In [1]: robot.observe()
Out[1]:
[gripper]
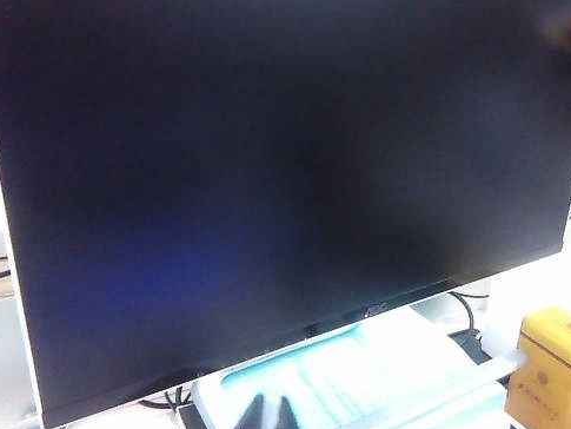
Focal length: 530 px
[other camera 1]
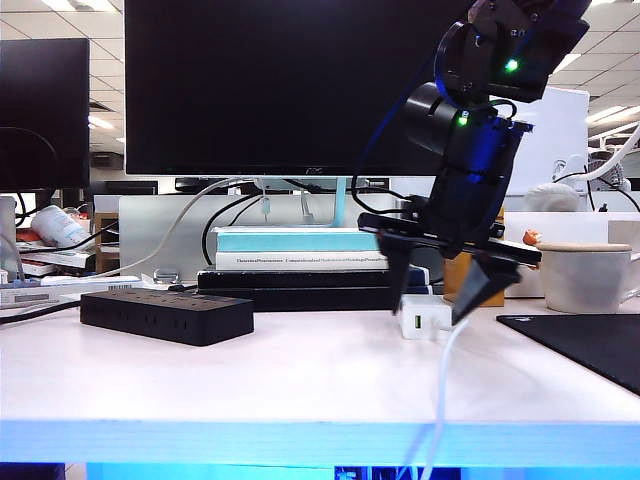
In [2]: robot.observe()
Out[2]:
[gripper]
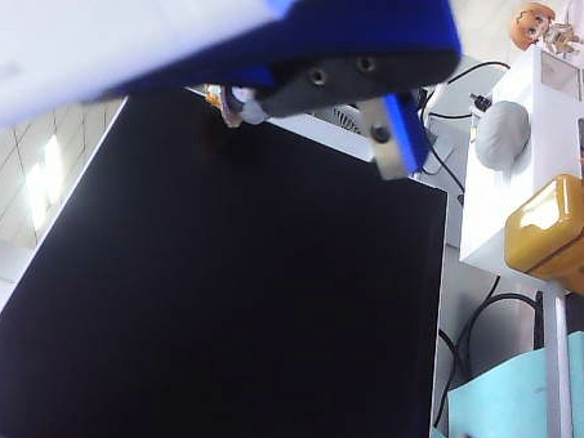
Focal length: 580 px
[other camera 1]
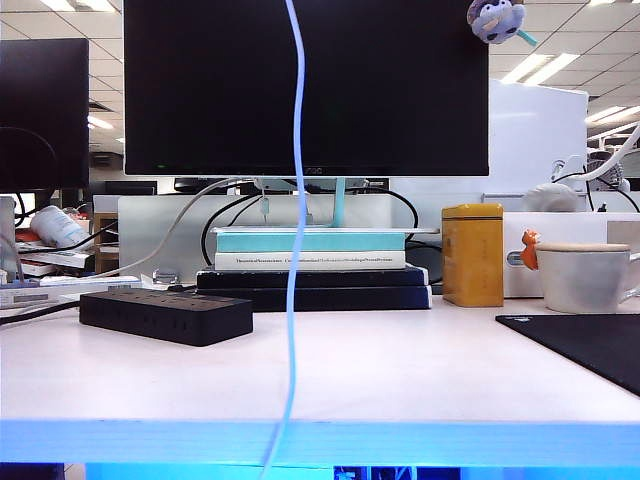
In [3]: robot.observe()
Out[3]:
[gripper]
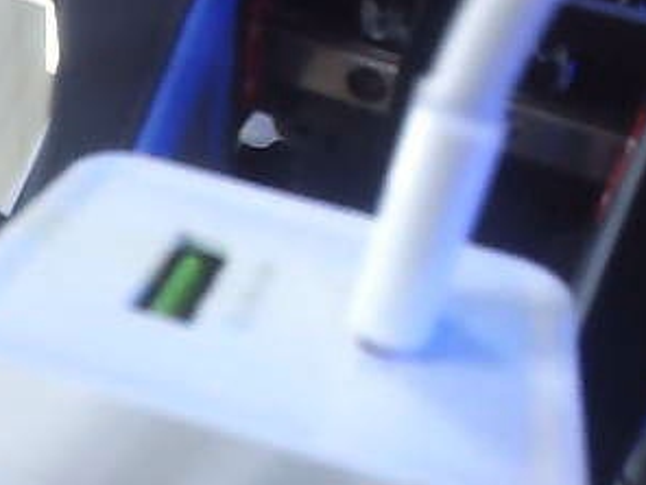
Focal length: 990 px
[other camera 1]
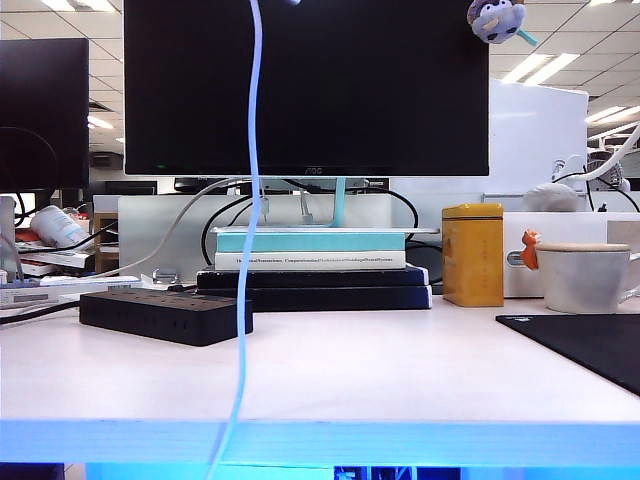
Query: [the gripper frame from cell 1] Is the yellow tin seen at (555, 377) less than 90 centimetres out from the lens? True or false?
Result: True
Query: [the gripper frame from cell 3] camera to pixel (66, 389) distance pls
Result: About 6.3 centimetres
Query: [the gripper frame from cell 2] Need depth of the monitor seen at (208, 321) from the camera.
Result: About 42.5 centimetres
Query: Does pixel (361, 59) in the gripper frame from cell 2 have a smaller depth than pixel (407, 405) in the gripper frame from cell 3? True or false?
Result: False
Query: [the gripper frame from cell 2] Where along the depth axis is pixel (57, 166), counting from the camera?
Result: About 418.3 centimetres
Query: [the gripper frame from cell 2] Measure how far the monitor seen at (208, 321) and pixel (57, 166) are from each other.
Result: About 411.8 centimetres
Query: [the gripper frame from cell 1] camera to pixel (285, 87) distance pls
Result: About 35.4 centimetres
